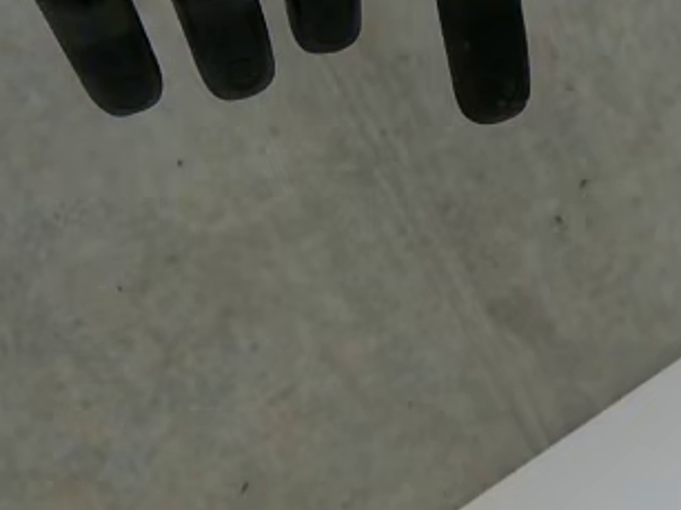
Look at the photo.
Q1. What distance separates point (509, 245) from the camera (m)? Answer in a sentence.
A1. Point (509, 245) lies at roughly 0.672 meters from the camera.

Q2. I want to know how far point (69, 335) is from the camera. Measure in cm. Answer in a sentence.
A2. Along the camera's viewing axis, point (69, 335) is 60.4 centimeters out.

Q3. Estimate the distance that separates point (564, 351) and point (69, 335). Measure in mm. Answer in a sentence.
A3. The distance separating point (564, 351) and point (69, 335) is roughly 360 millimeters.

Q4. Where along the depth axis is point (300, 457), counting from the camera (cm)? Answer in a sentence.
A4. The depth of point (300, 457) is 62.5 centimeters.

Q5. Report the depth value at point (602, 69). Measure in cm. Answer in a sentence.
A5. Relative to the camera, point (602, 69) sits at a depth of 70.2 centimeters.

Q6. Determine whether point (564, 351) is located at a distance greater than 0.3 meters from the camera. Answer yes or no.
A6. Yes

